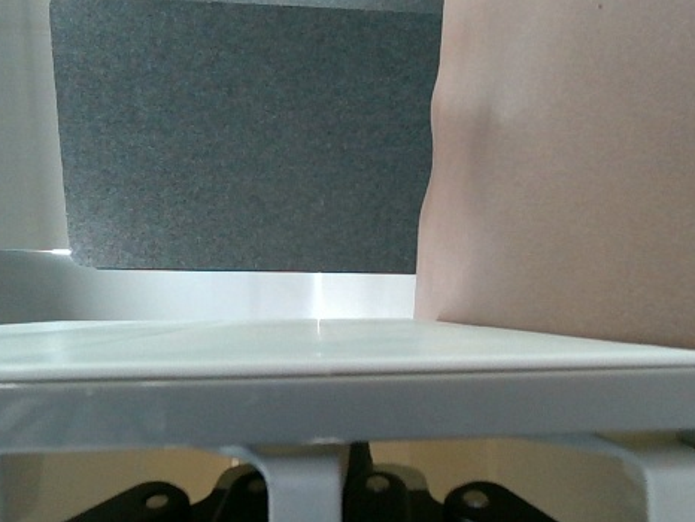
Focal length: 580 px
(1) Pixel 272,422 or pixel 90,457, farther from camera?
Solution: pixel 90,457
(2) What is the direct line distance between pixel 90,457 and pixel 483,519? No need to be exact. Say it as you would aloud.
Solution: eighty-eight millimetres
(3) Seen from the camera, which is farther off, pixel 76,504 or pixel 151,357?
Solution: pixel 76,504
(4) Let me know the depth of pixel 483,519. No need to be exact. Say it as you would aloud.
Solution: one hundred eight millimetres
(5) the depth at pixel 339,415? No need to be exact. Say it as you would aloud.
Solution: ninety-four millimetres
